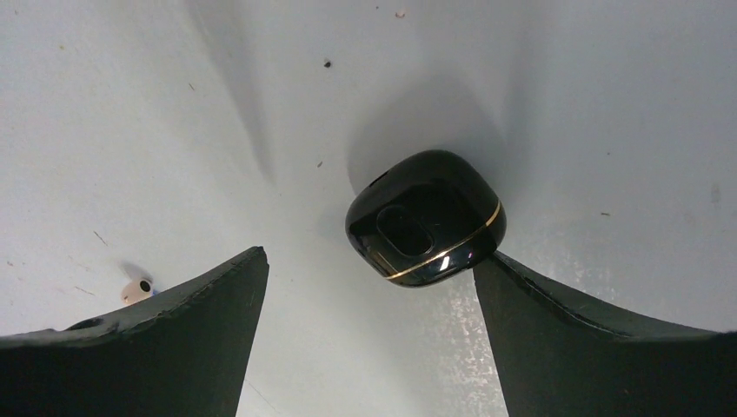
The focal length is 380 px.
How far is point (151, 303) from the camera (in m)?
0.088
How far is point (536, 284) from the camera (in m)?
0.101
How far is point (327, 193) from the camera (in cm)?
15.3
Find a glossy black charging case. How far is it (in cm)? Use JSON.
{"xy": [426, 219], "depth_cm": 11.9}
